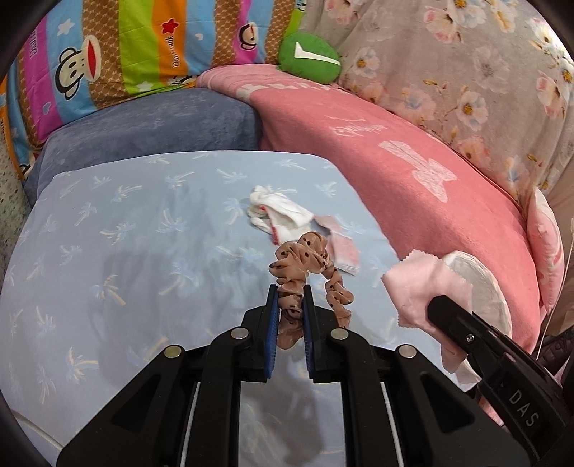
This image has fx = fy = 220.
For the grey-blue cushion @ [151, 126] and the pink-and-white packet @ [343, 248], how much farther from the camera is the first? 18.4cm
is the camera less than 55cm away from the green plush @ [309, 56] no
I need the actual distance from the pink blanket @ [395, 155] to the surface at [434, 303], not the on-screen one. 45.8cm
Depth comparison between the crumpled white tissue @ [278, 212] and the pink cloth @ [427, 284]: which is farther? the crumpled white tissue
How far back from the lens is the surface at [227, 153]? 39.7cm
Depth estimate for the brown dotted scrunchie @ [305, 268], please. 12.4cm
How far from the camera would you say the pink blanket @ [395, 155] is? 47.0cm
distance camera the surface at [182, 146] 52.1cm
